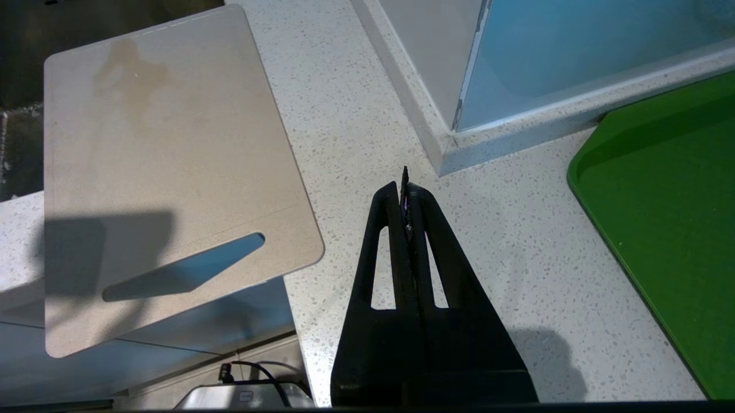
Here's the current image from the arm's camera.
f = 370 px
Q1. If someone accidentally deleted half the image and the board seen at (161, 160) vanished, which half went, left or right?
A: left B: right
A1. A: left

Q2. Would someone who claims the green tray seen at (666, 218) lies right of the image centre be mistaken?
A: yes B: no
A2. B: no

